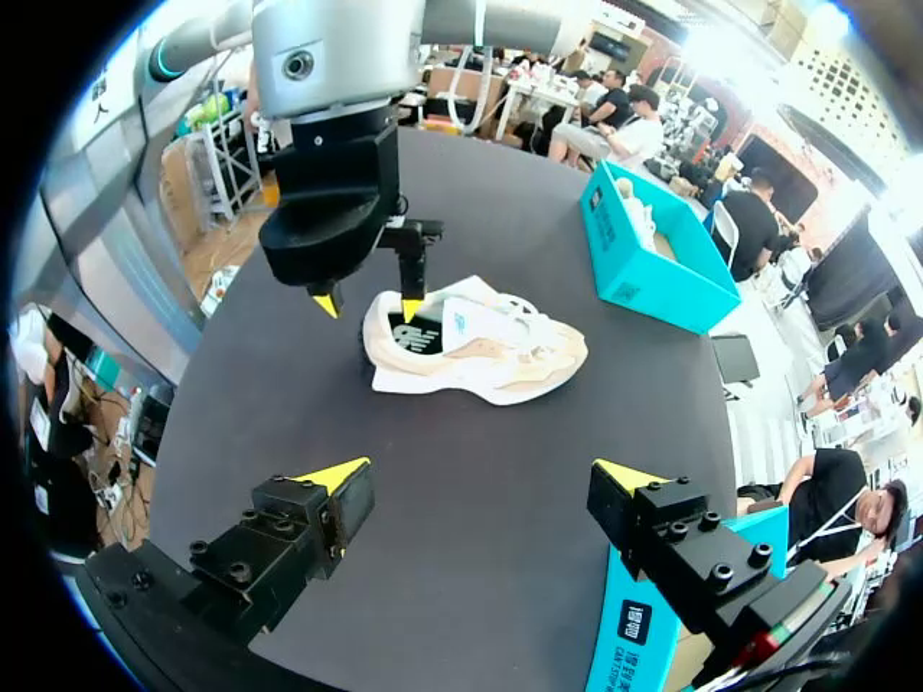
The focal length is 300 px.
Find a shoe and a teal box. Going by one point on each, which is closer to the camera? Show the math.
Shoe: at (476, 339), depth: about 32.5 cm
Teal box: at (690, 291), depth: about 46.1 cm
Depths: 32.5 < 46.1
Closer: shoe
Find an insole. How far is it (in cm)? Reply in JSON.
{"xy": [418, 335], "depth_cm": 36.1}
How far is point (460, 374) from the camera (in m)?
0.332
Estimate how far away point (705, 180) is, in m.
3.336
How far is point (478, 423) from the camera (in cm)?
36.8
